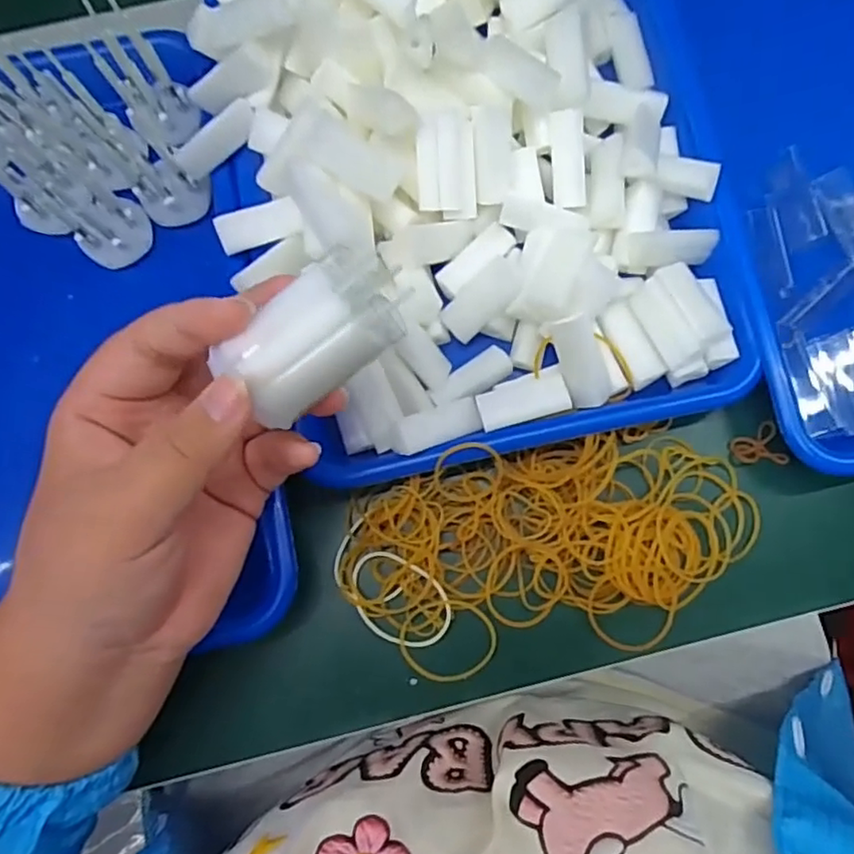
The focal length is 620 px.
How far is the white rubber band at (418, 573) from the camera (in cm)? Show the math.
Opposite edges: (357, 607), (452, 607)
Actual span ≈ 4.8 cm
Span in pixels = 452 − 357 = 95 px
Distance = focal length × actual span / span in pixels = 620 × 4.8 / 95 = 31.3 cm
